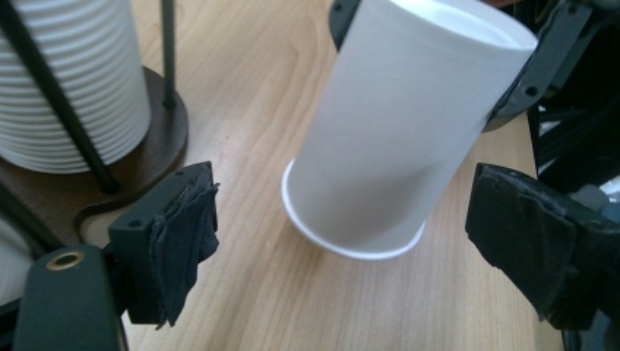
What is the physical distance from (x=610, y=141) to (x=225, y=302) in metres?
0.442

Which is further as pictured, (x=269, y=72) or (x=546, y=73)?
(x=269, y=72)

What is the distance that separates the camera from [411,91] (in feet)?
0.316

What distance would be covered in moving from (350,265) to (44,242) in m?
0.149

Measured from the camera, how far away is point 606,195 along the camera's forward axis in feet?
1.018

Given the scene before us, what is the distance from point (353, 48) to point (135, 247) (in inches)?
3.39

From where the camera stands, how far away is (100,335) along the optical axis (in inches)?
1.77

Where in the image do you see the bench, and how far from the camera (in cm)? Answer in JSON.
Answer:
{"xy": [249, 88], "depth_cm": 24.2}

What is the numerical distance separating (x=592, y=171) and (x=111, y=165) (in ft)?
1.624

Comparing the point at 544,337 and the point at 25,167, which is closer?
the point at 25,167

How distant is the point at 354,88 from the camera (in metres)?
0.107

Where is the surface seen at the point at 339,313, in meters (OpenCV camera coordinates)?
(0.017, 0.077, 0.176)

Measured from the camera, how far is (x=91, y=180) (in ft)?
0.532

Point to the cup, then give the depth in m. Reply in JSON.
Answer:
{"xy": [395, 132], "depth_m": 0.105}

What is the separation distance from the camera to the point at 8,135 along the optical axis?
13.5 centimetres

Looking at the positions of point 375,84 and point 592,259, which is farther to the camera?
point 375,84

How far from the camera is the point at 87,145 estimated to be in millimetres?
129

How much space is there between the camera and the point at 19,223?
10.7 cm

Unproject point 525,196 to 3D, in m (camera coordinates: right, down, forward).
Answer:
(0.052, 0.005, 0.075)
